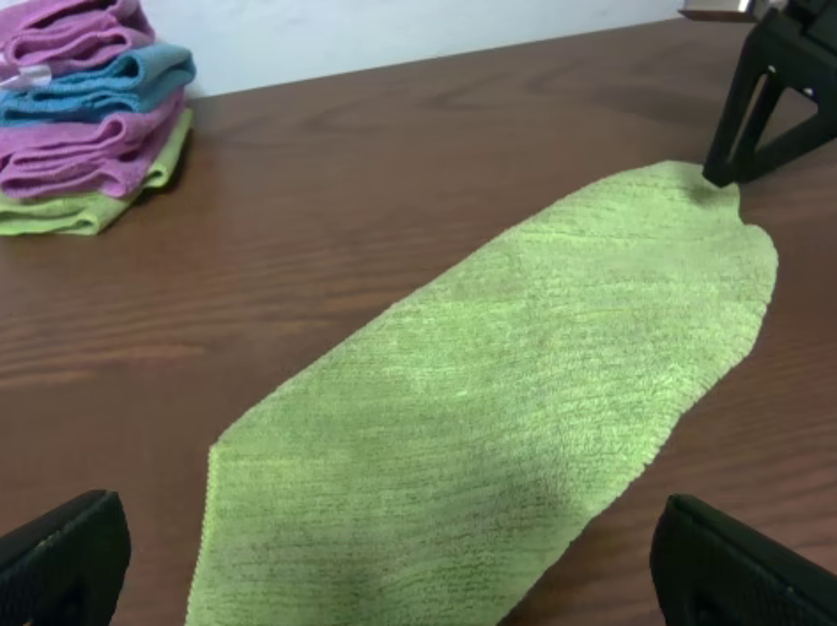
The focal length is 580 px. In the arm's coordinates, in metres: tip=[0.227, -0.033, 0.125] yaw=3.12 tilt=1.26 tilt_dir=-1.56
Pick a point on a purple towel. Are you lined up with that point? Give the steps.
Purple towel: pixel (64, 34)
Where the gripper would land if lowered straight down: below the image
Error right in the image: about -0.224 m
Error up in the image: about 0.369 m
Image right, in the arm's axes = (cos(yaw), sin(yaw)) = (cos(3.12), sin(3.12)) = (-1.000, 0.022)
Image up, in the arm's axes = (-sin(yaw), cos(yaw)) = (-0.022, -1.000)
Move = error right * image right + error up * image up = -0.224 * (-1.000, 0.022) + 0.369 * (-0.022, -1.000) = (0.216, -0.374) m
New position = tip + move = (0.227, -0.033) + (0.216, -0.374) = (0.443, -0.407) m
Length of the move = sqrt(0.216^2 + (-0.374)^2) = 0.432 m
Lined up (within 0.02 m)? 0.432 >= 0.02, so no
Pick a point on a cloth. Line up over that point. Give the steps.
Cloth: pixel (418, 471)
Where the gripper would land if lowered straight down: below the image
Error right in the image: about 0.005 m
Error up in the image: about 0.090 m
Image right, in the arm's axes = (cos(yaw), sin(yaw)) = (cos(3.12), sin(3.12)) = (-1.000, 0.022)
Image up, in the arm's axes = (-sin(yaw), cos(yaw)) = (-0.022, -1.000)
Move = error right * image right + error up * image up = 0.005 * (-1.000, 0.022) + 0.090 * (-0.022, -1.000) = (-0.007, -0.090) m
New position = tip + move = (0.227, -0.033) + (-0.007, -0.090) = (0.220, -0.123) m
Length of the move = sqrt((-0.007)^2 + (-0.090)^2) = 0.090 m
Lined up already (within 0.02 m)? 0.090 >= 0.02, so no
